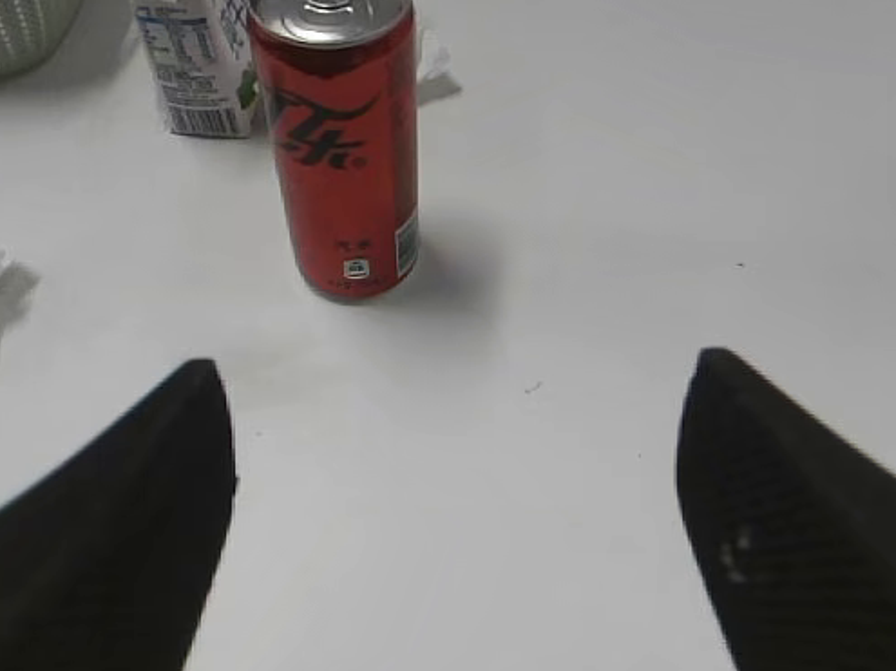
Right or left: which way to slide the gripper toward the basket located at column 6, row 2?
Answer: left
in gripper frame, up/down to the basket in centimetres? Count up as positive.
Answer: +0.6
Moving forward 75 centimetres along where it's aimed, does the hand stay short of the basket? (Y/N)
Answer: N
